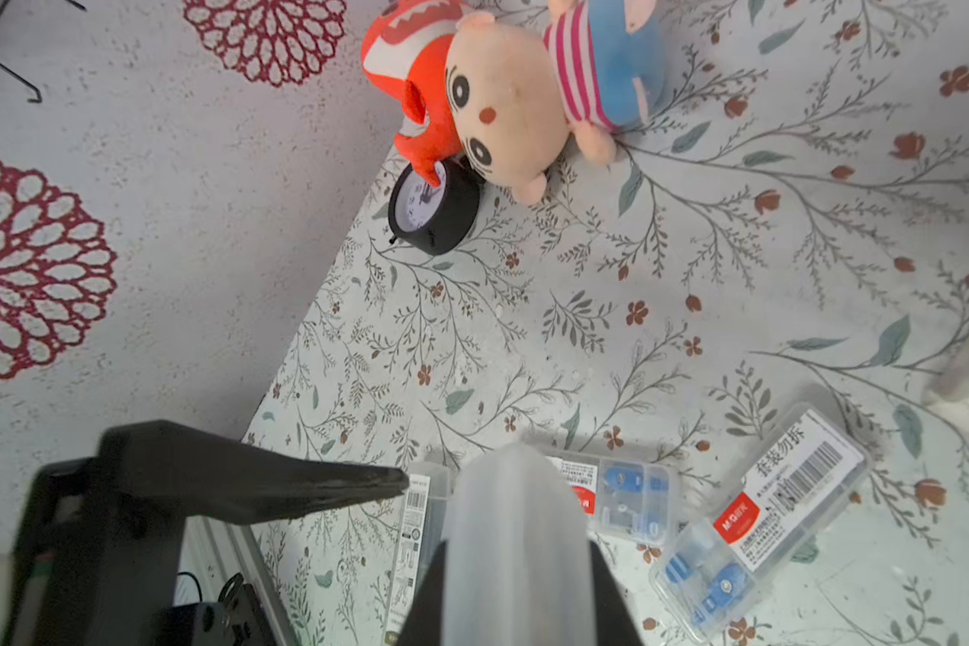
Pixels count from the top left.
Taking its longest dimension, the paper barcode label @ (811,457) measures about 8 centimeters.
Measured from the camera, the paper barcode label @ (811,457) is 26 centimeters away.
